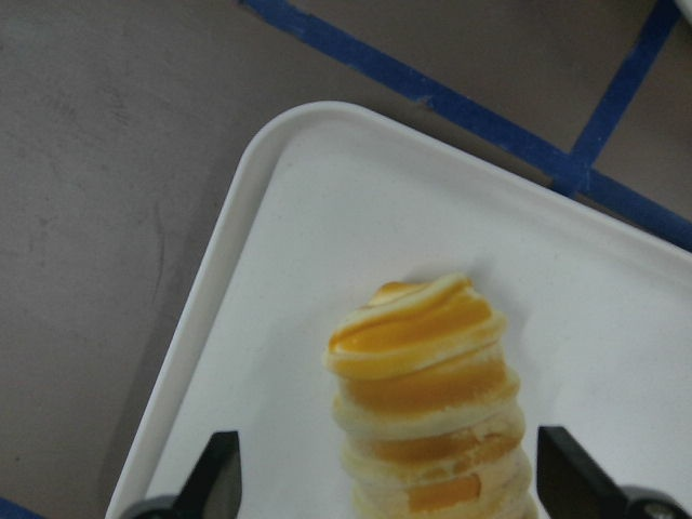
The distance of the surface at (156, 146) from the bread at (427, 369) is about 129 mm.
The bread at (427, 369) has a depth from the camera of 162 mm.
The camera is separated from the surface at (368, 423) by 165 mm.
